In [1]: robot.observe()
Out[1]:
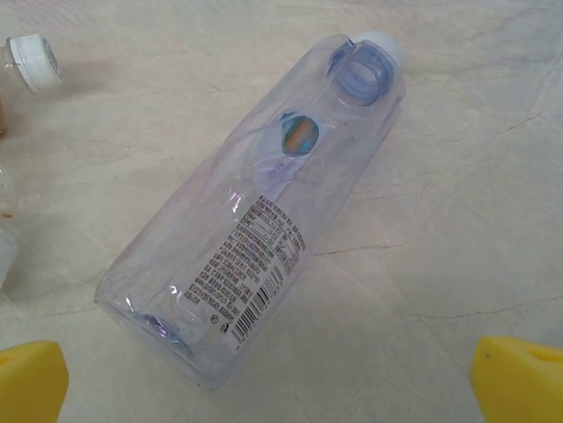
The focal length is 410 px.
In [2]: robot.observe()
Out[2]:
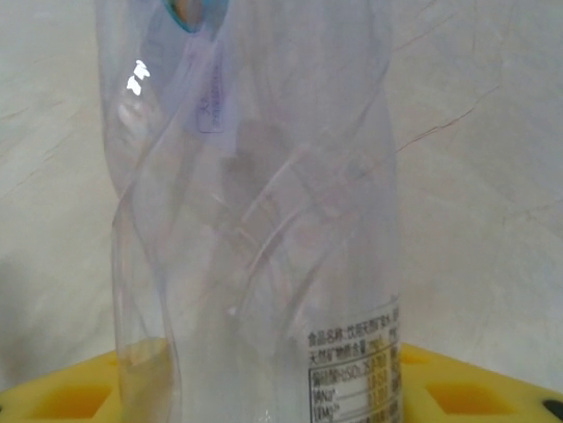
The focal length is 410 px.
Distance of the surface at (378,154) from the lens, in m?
Approximately 0.126 m.

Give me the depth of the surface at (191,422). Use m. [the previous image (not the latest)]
I'd say 0.143 m.

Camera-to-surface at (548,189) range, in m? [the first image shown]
The surface at (548,189) sits about 0.196 m away.

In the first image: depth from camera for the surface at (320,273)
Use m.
Maybe 0.176 m.

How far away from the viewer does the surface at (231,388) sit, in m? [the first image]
0.149 m or so.

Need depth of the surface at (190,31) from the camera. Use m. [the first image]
It's roughly 0.303 m from the lens.

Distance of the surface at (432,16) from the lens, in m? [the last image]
Its depth is about 0.124 m.

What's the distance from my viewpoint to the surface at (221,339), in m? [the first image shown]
About 0.119 m.

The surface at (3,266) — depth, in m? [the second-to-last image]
It's 0.162 m away.

